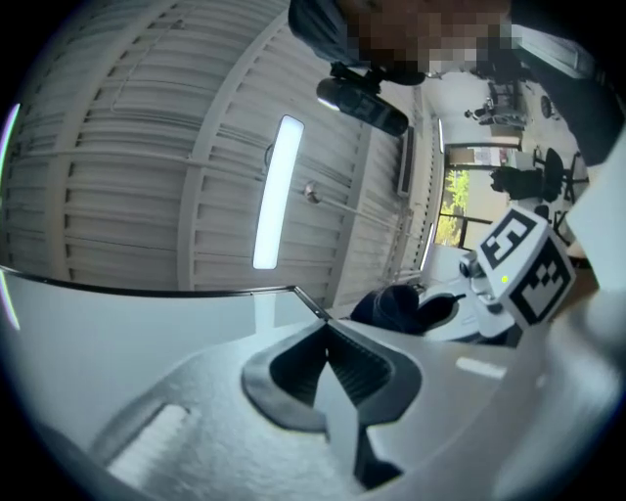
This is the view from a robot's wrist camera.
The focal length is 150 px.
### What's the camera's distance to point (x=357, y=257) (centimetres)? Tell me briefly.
The distance from the camera to point (x=357, y=257) is 197.9 centimetres.

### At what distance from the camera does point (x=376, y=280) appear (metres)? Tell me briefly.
The distance between the lens and point (x=376, y=280) is 2.453 metres.

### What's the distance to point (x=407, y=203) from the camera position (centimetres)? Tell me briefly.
Relative to the camera, point (x=407, y=203) sits at a depth of 205.5 centimetres.

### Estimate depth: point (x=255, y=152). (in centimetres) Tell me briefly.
Along the camera's viewing axis, point (x=255, y=152) is 101.4 centimetres out.

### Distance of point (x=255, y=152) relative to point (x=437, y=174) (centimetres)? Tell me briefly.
The Euclidean distance from point (x=437, y=174) to point (x=255, y=152) measures 417.5 centimetres.

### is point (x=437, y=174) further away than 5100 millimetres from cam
No

